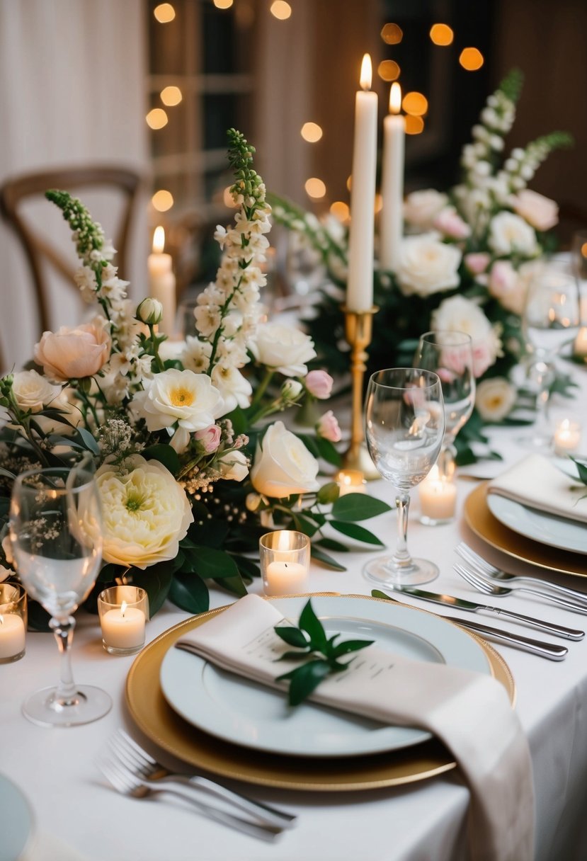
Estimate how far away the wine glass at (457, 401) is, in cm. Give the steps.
Edge pixels: (438, 331), (452, 478)
Physical span ~ 19.7 cm
Apparent span = sqrt((452 - 438)**2 + (478 - 331)**2) = 148 px
Focal length ~ 940 px
Distance = focal length * physical span / apparent span = 940 * 19.7 / 148 = 125.1 cm
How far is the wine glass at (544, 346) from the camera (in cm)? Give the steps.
Edge pixels: (566, 271), (537, 446)
Physical span ~ 29.0 cm
Apparent span = sqrt((566 - 537)**2 + (446 - 271)**2) = 177 px
Distance = focal length * physical span / apparent span = 940 * 29.0 / 177 = 154.0 cm
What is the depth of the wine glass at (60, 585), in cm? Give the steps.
Edge pixels: (53, 467), (66, 727)
Physical span ~ 20.9 cm
Apparent span = sqrt((66 - 53)**2 + (727 - 467)**2) = 260 px
Distance = focal length * physical span / apparent span = 940 * 20.9 / 260 = 75.6 cm
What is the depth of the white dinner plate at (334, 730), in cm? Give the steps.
Edge pixels: (159, 672), (488, 672)
Physical span ~ 27.9 cm
Apparent span = 488 - 159 = 329 px
Distance = focal length * physical span / apparent span = 940 * 27.9 / 329 = 79.7 cm
